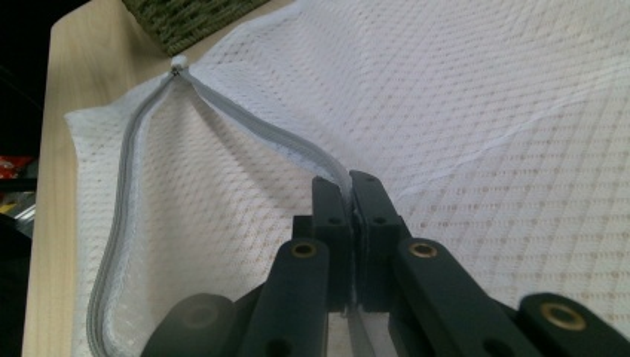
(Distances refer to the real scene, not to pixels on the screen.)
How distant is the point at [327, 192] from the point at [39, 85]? 1298 millimetres.
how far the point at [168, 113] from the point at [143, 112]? 23 millimetres.
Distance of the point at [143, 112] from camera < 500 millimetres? Yep.
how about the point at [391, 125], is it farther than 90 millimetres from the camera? Yep.
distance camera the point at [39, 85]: 1013 millimetres.
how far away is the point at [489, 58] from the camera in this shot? 170 millimetres.
